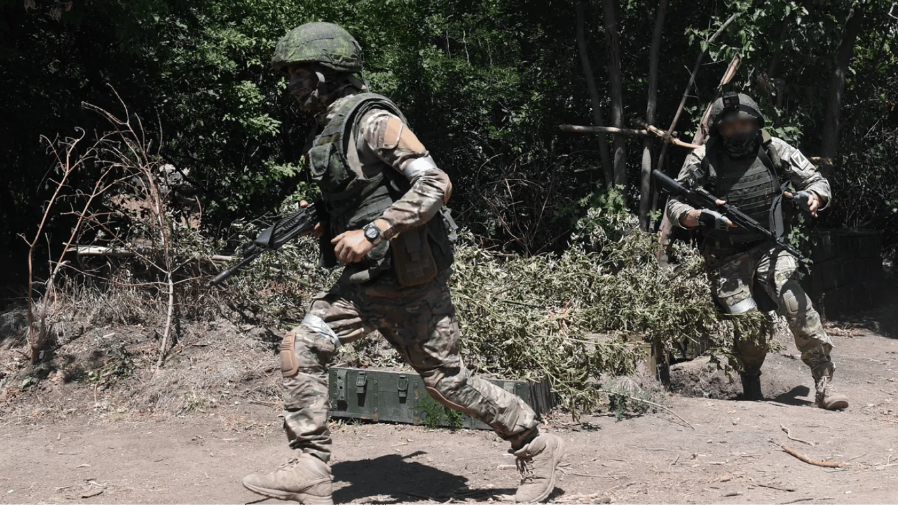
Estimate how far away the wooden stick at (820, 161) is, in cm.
797.3
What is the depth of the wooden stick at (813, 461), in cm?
431.6
